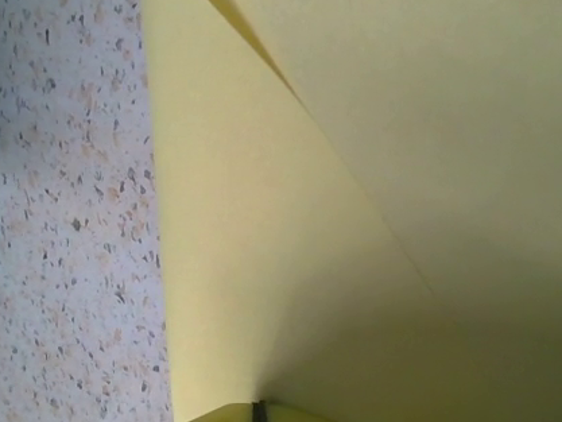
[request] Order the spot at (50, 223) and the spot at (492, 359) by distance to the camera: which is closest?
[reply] spot at (492, 359)
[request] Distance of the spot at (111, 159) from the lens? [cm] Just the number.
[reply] 12.0
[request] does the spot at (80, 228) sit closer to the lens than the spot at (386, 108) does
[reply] No.
